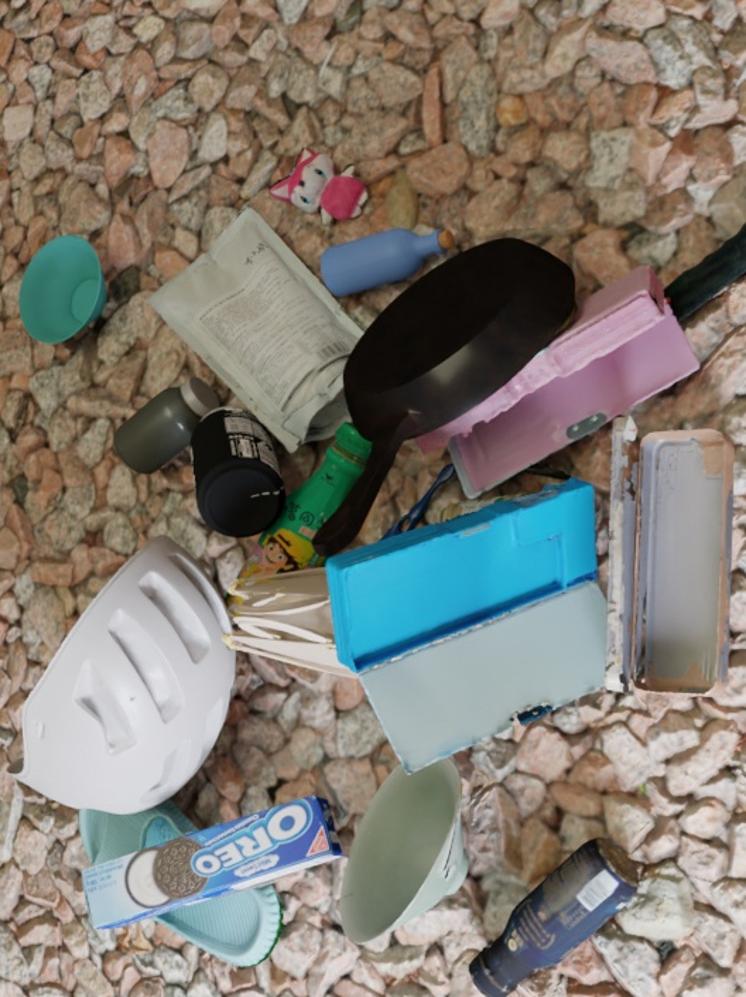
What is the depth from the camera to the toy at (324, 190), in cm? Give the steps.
Edge pixels: (282, 179), (357, 216)
True size across the line of sight: about 8.3 cm
Apparent size = sqrt((357 - 282)^2 + (216 - 179)^2) = 84 px
Focal length: about 1300 px
Depth = focal length * true size / apparent size = 1300 * 8.3 / 84 = 128.5 cm
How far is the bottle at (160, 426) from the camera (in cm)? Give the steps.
Edge pixels: (123, 463), (210, 387)
True size across the line of sight: about 11.8 cm
Apparent size = sqrt((210 - 123)^2 + (463 - 387)^2) = 116 px
Depth = focal length * true size / apparent size = 1300 * 11.8 / 116 = 132.2 cm
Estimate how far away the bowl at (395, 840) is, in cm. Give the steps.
Edge pixels: (399, 765), (399, 926)
True size across the line of sight: about 13.6 cm
Apparent size = 926 - 765 = 161 px
Depth = focal length * true size / apparent size = 1300 * 13.6 / 161 = 109.8 cm
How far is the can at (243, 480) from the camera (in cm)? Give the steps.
Edge pixels: (238, 409), (238, 538)
True size across the line of sight: about 12.1 cm
Apparent size = 538 - 409 = 129 px
Depth = focal length * true size / apparent size = 1300 * 12.1 / 129 = 121.9 cm
